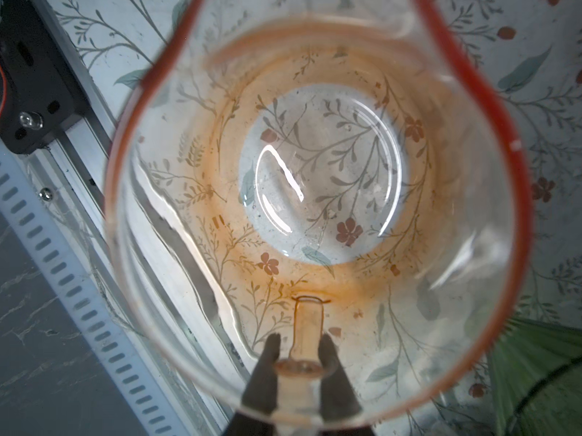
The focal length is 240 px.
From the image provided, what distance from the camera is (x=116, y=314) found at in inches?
8.39

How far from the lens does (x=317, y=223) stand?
167mm

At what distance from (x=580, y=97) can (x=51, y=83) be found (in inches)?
13.09

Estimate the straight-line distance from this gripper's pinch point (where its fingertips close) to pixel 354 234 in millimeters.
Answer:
90

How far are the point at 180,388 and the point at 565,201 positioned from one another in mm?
317

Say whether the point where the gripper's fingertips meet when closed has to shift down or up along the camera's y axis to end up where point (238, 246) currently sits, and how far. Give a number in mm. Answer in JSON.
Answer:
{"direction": "up", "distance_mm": 30}

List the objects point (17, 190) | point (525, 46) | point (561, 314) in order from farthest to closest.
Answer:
point (17, 190) > point (561, 314) > point (525, 46)

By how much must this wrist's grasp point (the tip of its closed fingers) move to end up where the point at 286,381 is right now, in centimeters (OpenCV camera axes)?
(-0.4, -0.4, -2.4)

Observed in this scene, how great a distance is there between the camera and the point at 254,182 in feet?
0.546

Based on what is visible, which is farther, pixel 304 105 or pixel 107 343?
pixel 107 343

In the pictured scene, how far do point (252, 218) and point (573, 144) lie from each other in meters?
0.203

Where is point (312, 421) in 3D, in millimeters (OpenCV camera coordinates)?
(5, 45, 59)

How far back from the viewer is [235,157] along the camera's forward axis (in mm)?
164

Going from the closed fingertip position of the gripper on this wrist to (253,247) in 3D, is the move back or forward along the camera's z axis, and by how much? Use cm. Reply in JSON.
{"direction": "forward", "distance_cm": 8.0}

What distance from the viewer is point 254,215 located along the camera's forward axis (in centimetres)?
17.1

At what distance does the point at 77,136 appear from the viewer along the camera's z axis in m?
0.187

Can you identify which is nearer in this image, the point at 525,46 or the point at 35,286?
the point at 525,46

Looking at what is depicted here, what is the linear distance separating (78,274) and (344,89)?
249 millimetres

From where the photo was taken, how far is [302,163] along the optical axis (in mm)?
160

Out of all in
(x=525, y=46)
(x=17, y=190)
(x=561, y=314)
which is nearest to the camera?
(x=525, y=46)

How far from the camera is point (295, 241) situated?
0.172 metres

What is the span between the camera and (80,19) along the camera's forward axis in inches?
6.62

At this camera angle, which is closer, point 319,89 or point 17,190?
point 319,89

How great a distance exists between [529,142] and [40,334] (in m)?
0.406

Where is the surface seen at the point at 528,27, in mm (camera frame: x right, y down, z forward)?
(134, -101, 131)

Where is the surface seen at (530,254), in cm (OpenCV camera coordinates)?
(15.9, 2.3, 15.7)
